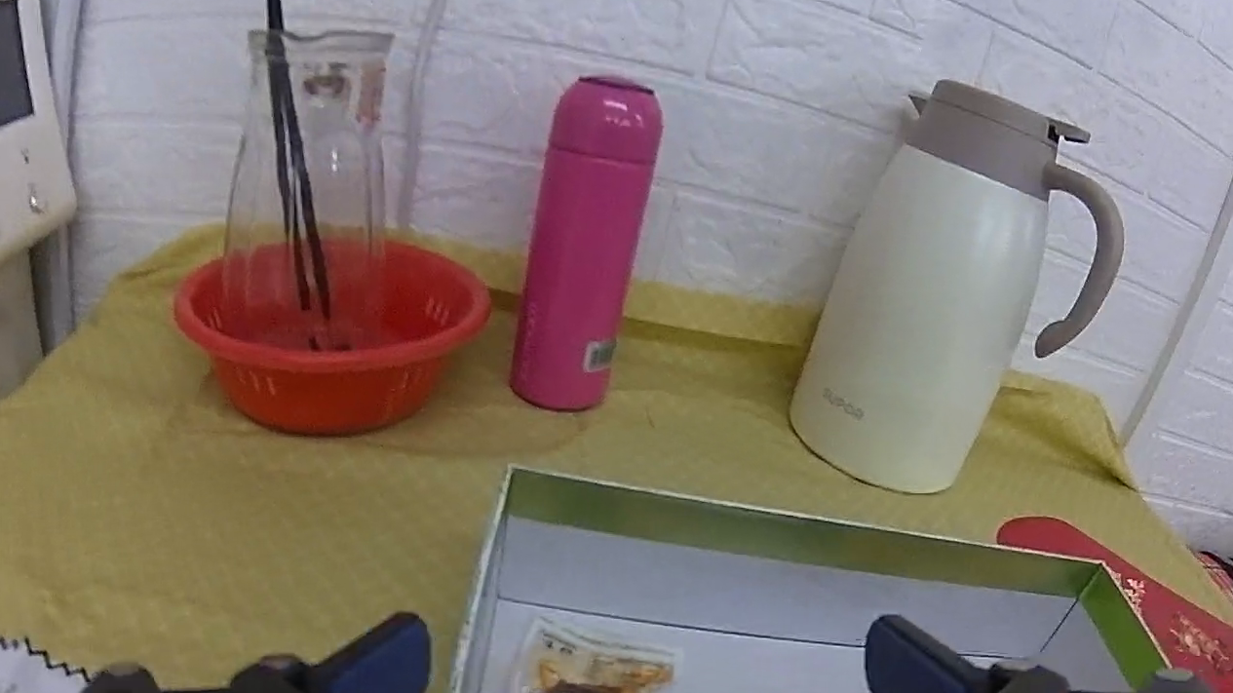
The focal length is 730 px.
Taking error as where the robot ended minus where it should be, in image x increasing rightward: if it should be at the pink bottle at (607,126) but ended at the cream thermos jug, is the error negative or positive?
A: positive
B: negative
A: positive
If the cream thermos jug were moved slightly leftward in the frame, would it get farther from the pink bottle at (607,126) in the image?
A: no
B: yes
A: no
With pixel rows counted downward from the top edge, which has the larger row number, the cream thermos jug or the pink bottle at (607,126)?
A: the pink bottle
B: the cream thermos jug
B: the cream thermos jug
